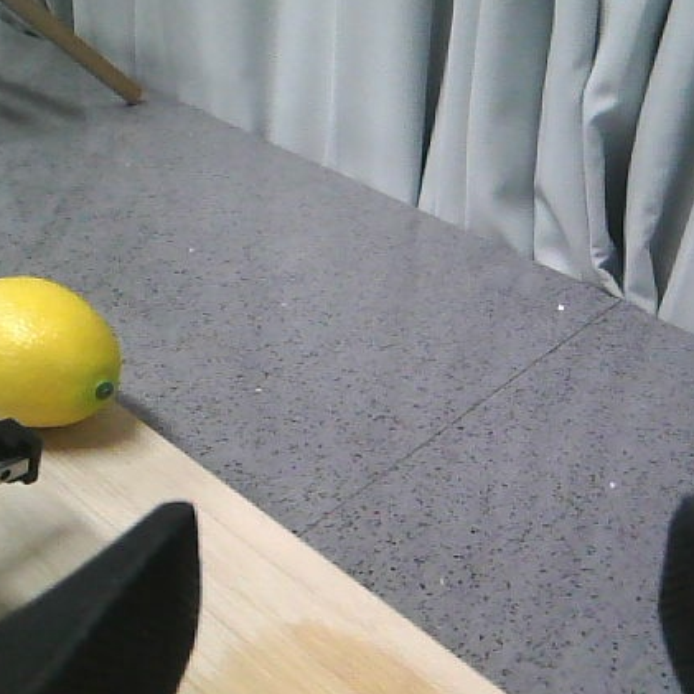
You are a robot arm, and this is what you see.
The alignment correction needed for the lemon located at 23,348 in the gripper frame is 17.3 cm to the left and 5.3 cm down.
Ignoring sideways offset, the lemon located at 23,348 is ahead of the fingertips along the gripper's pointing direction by 21.9 cm.
